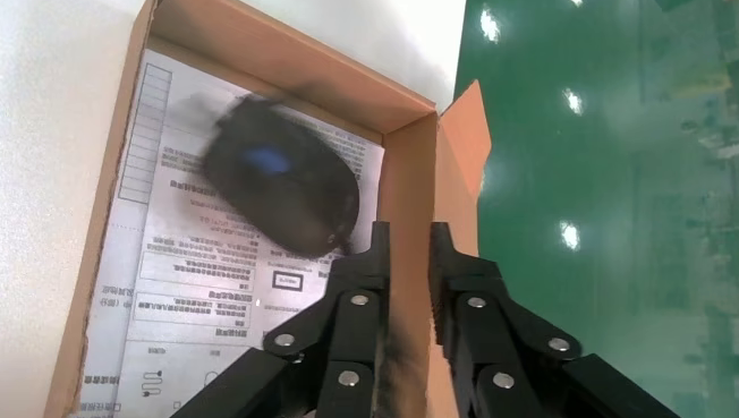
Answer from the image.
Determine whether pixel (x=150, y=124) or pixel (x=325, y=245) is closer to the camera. Pixel (x=150, y=124), it seems.
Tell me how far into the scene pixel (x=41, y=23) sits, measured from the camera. Looks like 23.0 cm.
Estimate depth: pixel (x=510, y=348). It's about 9.5 cm away.
